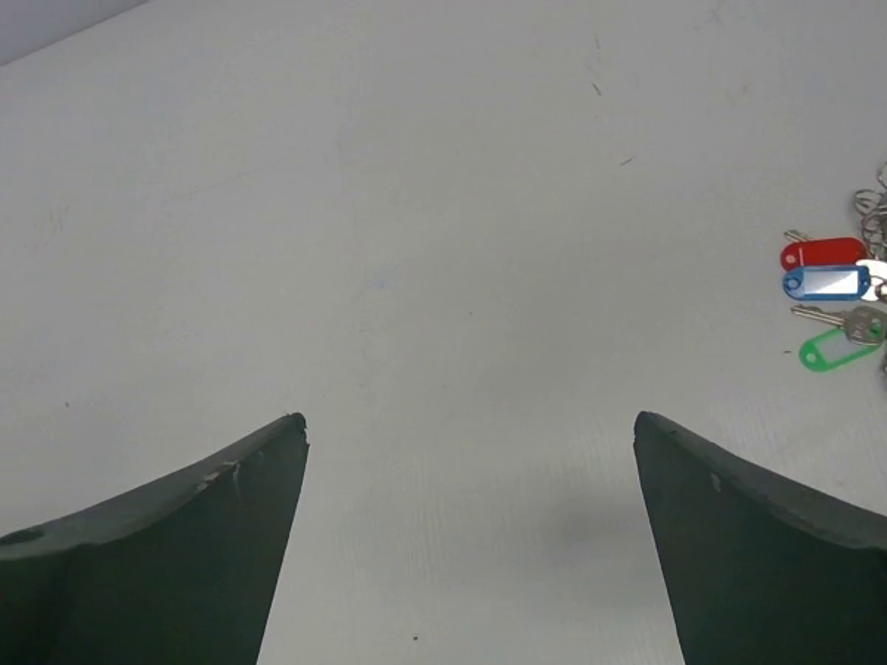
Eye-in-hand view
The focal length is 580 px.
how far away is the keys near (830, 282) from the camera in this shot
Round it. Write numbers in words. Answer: thirty-six centimetres
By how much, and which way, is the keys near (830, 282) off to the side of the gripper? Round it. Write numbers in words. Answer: right twenty-three centimetres
